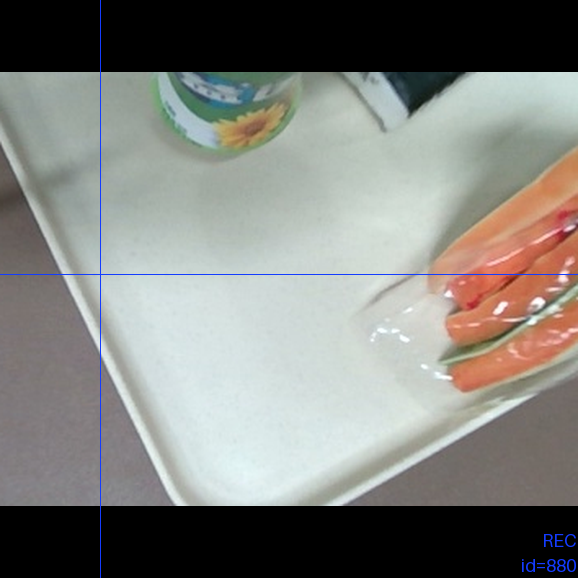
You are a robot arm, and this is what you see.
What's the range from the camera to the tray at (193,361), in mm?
234 mm

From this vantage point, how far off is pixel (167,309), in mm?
234 mm

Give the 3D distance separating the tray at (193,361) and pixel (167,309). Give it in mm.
22 mm

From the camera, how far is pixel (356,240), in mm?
252 mm

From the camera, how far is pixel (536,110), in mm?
273 mm

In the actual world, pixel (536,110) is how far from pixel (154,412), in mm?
198 mm

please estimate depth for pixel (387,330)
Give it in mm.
250 mm

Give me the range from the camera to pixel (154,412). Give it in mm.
229 mm

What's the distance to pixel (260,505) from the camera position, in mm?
234 mm

